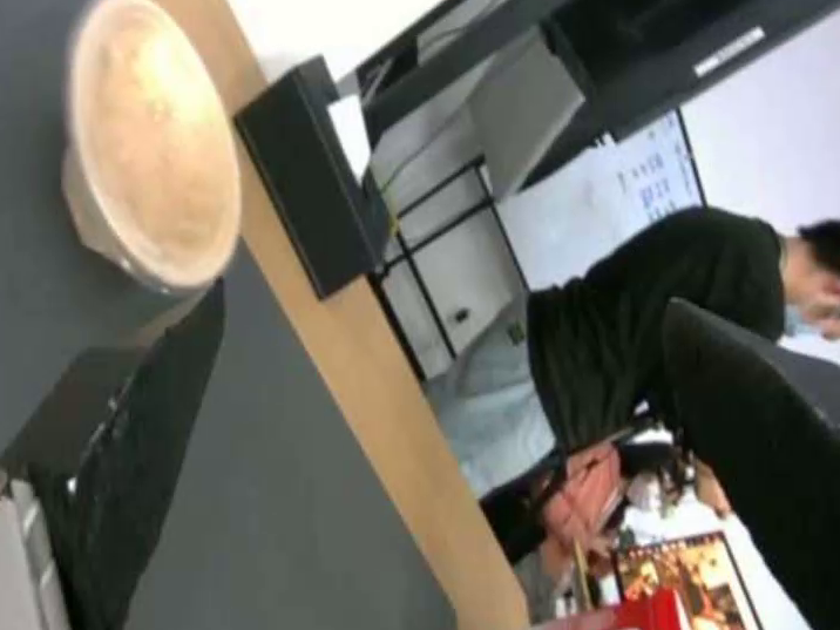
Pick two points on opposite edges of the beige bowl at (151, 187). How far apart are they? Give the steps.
Real size: about 20.0 cm
Edges: (151, 1), (151, 288)
Apparent size = 288 - 1 = 287 px
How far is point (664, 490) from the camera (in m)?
2.397
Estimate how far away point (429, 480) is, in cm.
87.9
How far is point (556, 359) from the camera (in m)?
1.384
